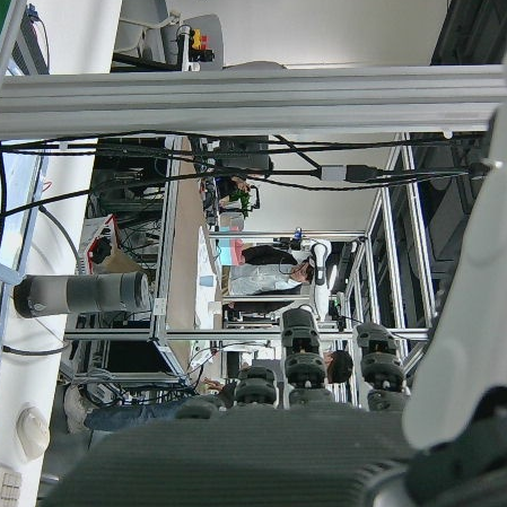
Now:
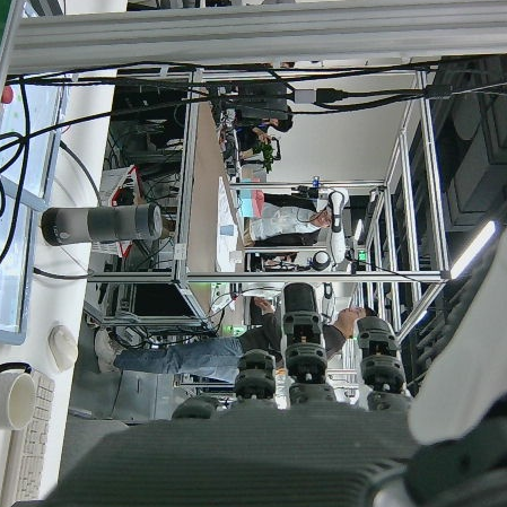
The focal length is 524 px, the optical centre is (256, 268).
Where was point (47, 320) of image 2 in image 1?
[16, 403]
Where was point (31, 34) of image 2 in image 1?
[13, 95]
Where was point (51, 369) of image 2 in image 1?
[18, 460]
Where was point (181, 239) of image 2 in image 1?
[160, 294]
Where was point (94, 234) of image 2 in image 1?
[73, 305]
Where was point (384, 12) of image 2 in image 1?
[425, 83]
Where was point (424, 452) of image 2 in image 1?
on the gripper
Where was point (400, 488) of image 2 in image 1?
on the gripper
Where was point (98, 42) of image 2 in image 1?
[93, 107]
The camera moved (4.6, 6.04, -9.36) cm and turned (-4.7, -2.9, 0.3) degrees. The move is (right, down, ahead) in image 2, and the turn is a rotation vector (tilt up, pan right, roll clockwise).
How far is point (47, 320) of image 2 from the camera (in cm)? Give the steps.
In image 1: (16, 403)
Lens distortion: small
Without the rotation = (16, 403) rotated by (4.7, 2.9, -0.3) degrees = (52, 357)
Parallax in y = 357 - 320 = 37 px
Pixels from centre = 357 - 268 = 89 px
Depth = (focal length × move down - pixels from centre × move ahead) / parallax = (524 × 6.04 - 89 × (-9.36)) / 37 = (3164.96 - (-833.04)) / 37 = 3998 / 37 = 108.1 cm
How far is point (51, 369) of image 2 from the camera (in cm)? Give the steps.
In image 1: (18, 460)
Lens distortion: small
Without the rotation = (18, 460) rotated by (4.7, 2.9, -0.3) degrees = (56, 410)
Parallax in y = 410 - 369 = 41 px
Pixels from centre = 410 - 268 = 142 px
Depth = (focal length × move down - pixels from centre × move ahead) / parallax = (524 × 6.04 - 142 × (-9.36)) / 41 = (3164.96 - (-1329.12)) / 41 = 4494.08 / 41 = 109.6 cm
